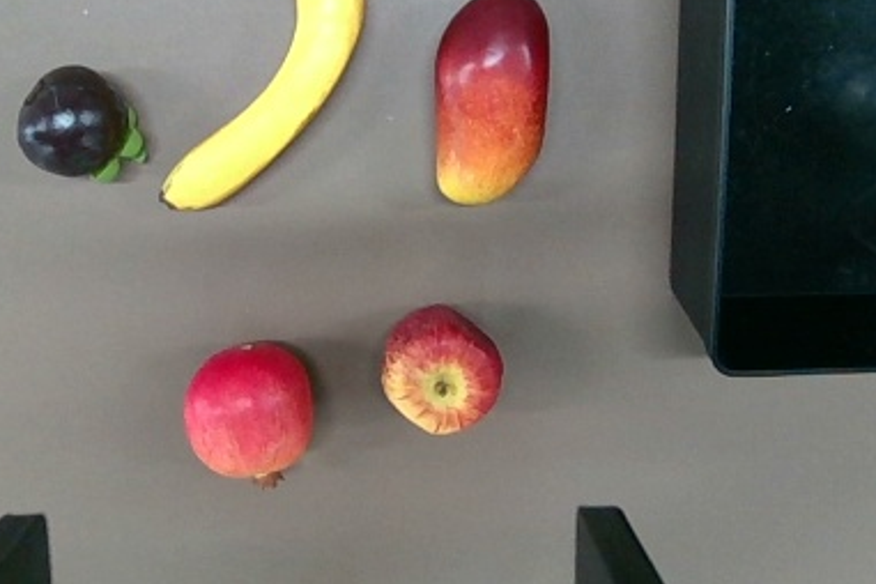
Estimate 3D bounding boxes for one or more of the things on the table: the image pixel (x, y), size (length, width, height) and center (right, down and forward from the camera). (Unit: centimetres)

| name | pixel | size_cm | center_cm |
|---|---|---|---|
| red apple | [442, 371] | [6.6, 6.3, 6.4] | [-0.1, 3.6, 53.8] |

